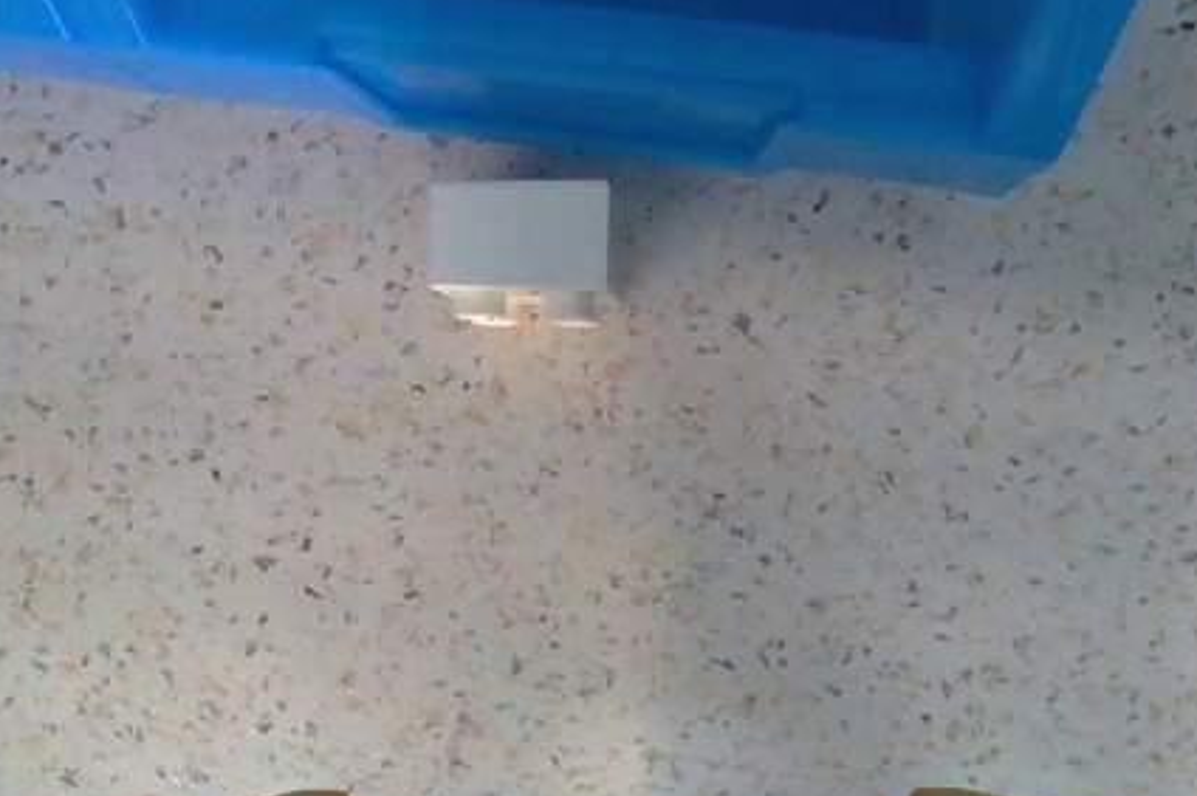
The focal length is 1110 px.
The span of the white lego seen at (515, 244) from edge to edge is 2 centimeters.
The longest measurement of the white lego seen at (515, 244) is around 3 centimeters.
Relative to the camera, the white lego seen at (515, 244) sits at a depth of 19 centimeters.
